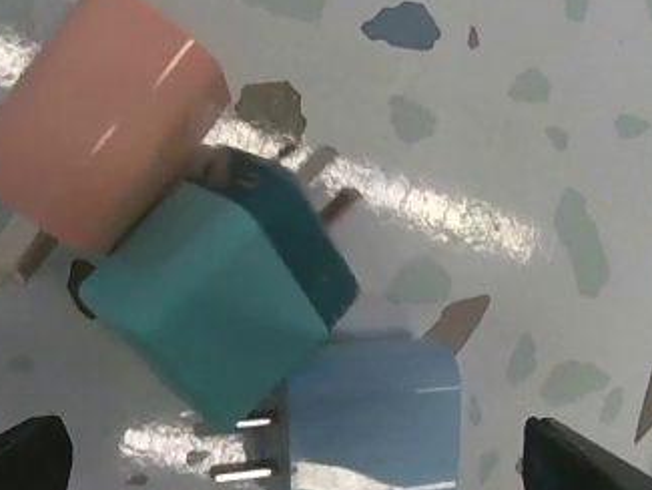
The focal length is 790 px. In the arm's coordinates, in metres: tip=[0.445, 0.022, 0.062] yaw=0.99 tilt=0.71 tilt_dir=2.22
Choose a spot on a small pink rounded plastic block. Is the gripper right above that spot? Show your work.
Small pink rounded plastic block: pixel (111, 107)
Where the gripper would land: (268, 399)
Offset right in the image ~ -0.030 m
Offset up in the image ~ 0.059 m
Image right, in the arm's axes = (cos(yaw), sin(yaw)) = (cos(0.99), sin(0.99)) = (0.549, 0.836)
Image up, in the arm's axes = (-sin(yaw), cos(yaw)) = (-0.836, 0.549)
Move = offset right * image right + offset up * image up = -0.030 * (0.549, 0.836) + 0.059 * (-0.836, 0.549) = (-0.066, 0.007) m
Goal = tip + move = (0.445, 0.022) + (-0.066, 0.007) = (0.379, 0.029) m
Distance to move = sqrt((-0.066)**2 + 0.007**2) = 0.066 m
Lined up (within 0.02 m)? 0.066 >= 0.02, so no
